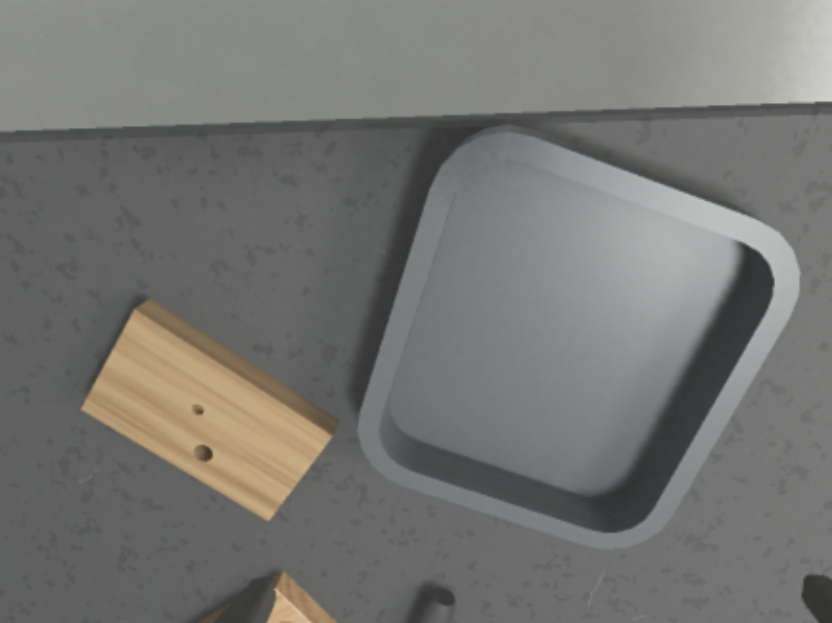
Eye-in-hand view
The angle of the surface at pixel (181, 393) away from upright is 90 deg.
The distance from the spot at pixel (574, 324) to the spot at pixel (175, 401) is 15.9 cm.
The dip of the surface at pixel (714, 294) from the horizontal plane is 0 deg.
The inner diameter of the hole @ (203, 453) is 0.8 cm.
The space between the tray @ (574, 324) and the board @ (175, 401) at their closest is 1.5 cm.
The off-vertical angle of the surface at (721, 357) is 1 deg.
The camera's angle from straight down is 22 deg.
